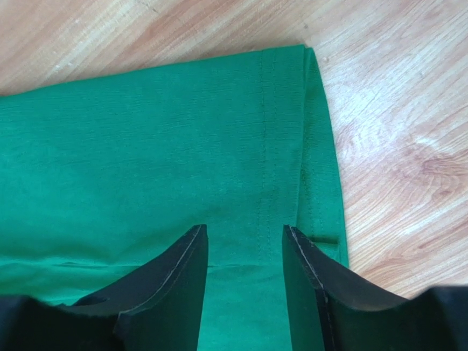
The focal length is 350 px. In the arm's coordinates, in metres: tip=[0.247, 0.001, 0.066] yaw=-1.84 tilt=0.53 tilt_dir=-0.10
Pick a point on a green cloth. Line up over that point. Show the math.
Green cloth: pixel (66, 174)
Spot straight below the gripper: (254, 190)
Gap right in the picture ≈ -0.112 m
Gap up in the picture ≈ 0.007 m
Picture right, in the arm's axes = (cos(yaw), sin(yaw)) = (cos(-1.84), sin(-1.84)) = (-0.266, -0.964)
Picture up, in the arm's axes = (-sin(yaw), cos(yaw)) = (0.964, -0.266)
Move = gap right × picture right + gap up × picture up = -0.112 × (-0.266, -0.964) + 0.007 × (0.964, -0.266) = (0.037, 0.106) m
Goal = tip + move = (0.247, 0.001) + (0.037, 0.106) = (0.284, 0.107) m
Distance to move = √(0.037² + 0.106²) = 0.112 m
Lined up to begin with (within 0.02 m)? 0.112 ≥ 0.02, so no
